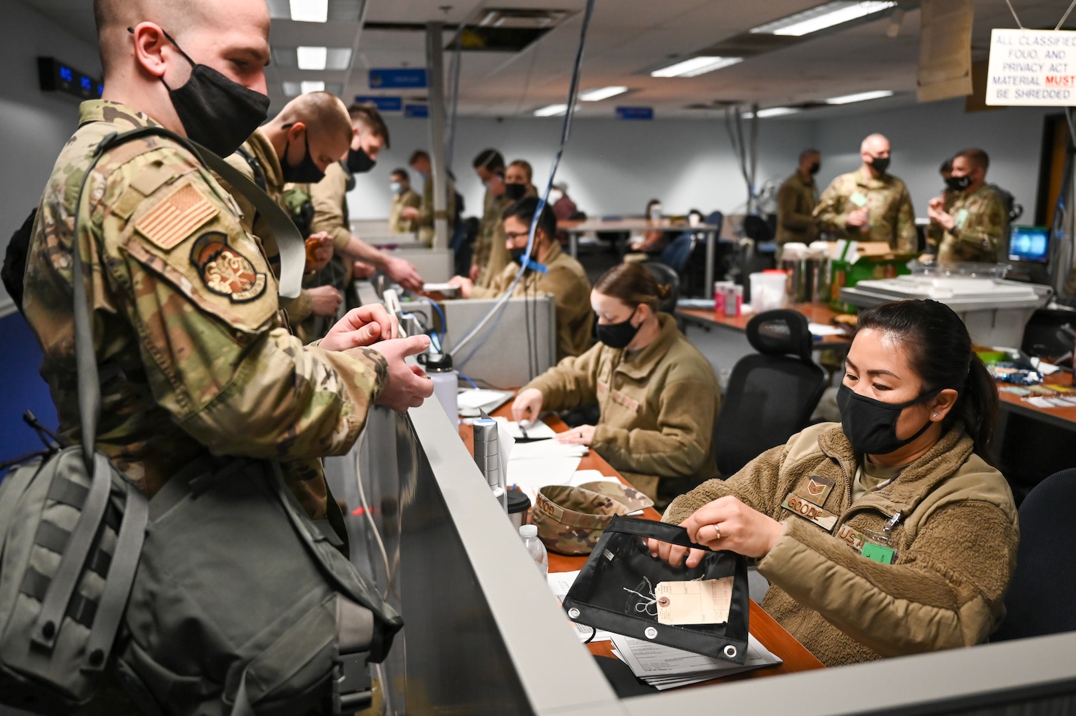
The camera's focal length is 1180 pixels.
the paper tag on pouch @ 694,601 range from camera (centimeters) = 183.0
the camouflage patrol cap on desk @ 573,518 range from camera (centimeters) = 222.6
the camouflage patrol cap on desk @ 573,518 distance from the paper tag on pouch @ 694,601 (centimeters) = 44.0
